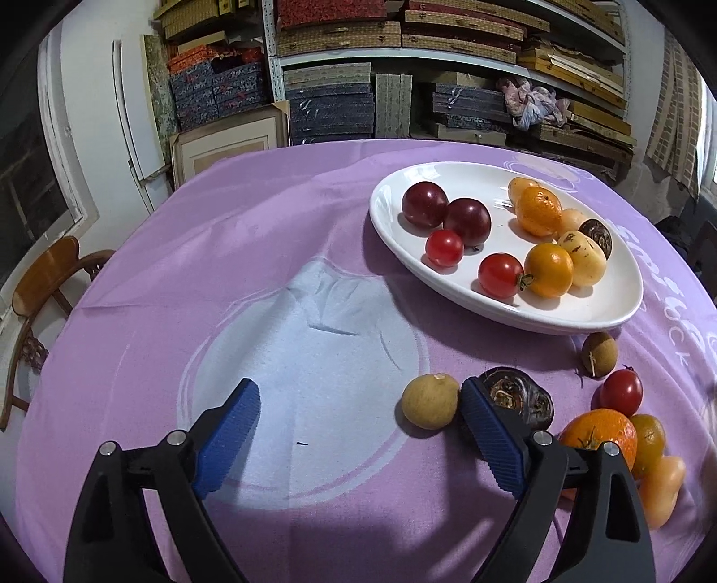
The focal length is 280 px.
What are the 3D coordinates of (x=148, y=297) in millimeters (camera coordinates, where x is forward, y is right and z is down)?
(206, -202, -8)

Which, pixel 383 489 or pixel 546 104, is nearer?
pixel 383 489

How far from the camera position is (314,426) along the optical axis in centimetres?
12.8

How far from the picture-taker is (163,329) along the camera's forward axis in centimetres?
17.8

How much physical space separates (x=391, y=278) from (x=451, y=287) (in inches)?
2.37

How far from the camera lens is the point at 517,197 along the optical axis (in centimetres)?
23.6

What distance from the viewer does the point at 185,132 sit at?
3.181 ft

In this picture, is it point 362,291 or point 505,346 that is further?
point 362,291

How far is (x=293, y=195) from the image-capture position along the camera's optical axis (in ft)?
0.97

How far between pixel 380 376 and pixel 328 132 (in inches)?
50.98

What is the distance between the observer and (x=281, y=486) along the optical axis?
0.10 m

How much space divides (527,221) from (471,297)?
14.1 cm

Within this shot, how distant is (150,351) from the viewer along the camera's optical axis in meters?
0.17

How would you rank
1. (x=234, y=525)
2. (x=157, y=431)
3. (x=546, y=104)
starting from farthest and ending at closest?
(x=546, y=104), (x=157, y=431), (x=234, y=525)

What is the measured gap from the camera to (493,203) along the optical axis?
0.27 meters

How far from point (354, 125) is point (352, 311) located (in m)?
1.24

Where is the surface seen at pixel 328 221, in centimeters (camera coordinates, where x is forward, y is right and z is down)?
(25.4, -3.0, -8.0)

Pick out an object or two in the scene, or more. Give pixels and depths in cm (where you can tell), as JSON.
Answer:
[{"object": "red cherry tomato", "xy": [622, 391]}, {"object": "dark wrinkled fruit", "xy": [520, 395], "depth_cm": 10.9}, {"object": "plate", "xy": [448, 287], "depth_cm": 14.0}, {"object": "purple-clothed desk", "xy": [157, 292], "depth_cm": 21.1}, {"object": "brown longan-like fruit", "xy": [598, 354]}]
